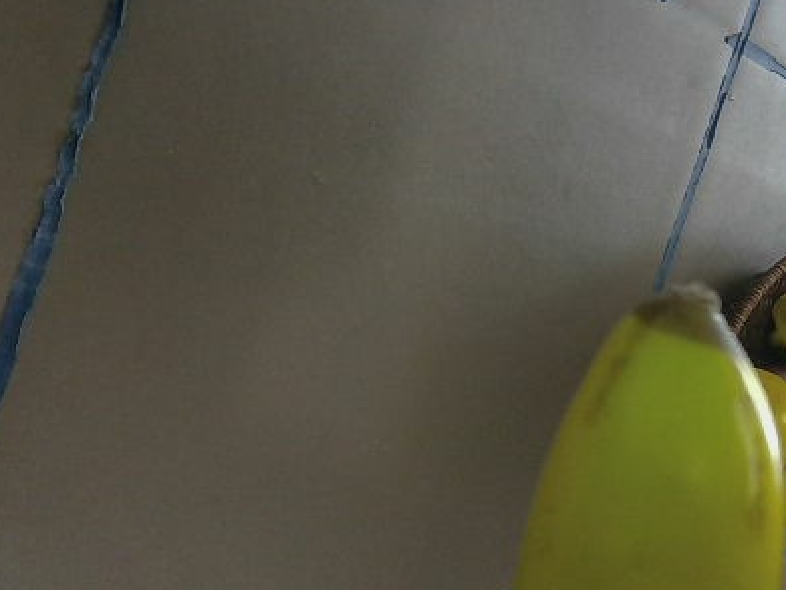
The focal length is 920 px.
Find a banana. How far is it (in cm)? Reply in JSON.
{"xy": [654, 541], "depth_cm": 11.0}
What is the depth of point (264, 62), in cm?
39.2
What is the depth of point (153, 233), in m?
0.38
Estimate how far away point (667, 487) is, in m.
0.11
